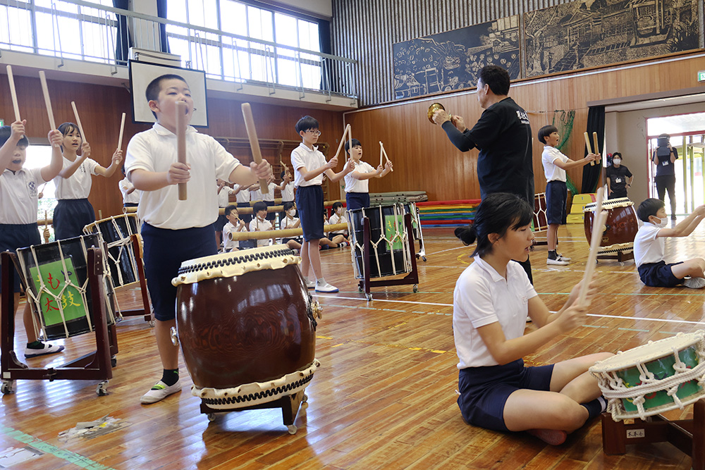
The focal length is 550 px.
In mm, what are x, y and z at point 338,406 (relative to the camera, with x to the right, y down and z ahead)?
(-61, 760, 2432)

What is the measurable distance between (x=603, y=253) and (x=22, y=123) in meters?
5.57

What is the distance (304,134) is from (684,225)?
3.26 m

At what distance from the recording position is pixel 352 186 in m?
6.19

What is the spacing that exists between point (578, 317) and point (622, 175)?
33.9ft

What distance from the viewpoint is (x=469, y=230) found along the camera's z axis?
8.10ft

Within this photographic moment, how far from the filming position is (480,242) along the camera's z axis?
2.08 m

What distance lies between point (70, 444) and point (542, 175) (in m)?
12.1

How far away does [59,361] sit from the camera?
3.50 m

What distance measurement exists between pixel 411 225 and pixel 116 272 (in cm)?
249

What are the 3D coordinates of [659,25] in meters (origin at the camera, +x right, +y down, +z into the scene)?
(6.01, -4.11, 10.72)

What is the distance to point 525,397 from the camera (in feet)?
6.22

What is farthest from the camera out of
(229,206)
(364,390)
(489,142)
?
(229,206)

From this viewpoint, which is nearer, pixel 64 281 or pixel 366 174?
pixel 64 281

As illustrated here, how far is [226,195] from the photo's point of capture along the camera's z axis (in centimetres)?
1045

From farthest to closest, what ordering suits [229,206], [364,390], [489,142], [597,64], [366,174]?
[597,64]
[229,206]
[366,174]
[489,142]
[364,390]

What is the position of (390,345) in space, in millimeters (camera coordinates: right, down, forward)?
(232, 681, 3373)

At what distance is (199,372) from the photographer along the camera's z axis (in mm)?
2158

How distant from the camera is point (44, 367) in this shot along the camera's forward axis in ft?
10.9

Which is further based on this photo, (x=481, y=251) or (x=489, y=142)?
(x=489, y=142)

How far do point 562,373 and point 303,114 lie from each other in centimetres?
1322

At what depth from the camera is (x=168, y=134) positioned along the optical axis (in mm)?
2605

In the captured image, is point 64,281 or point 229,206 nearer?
point 64,281
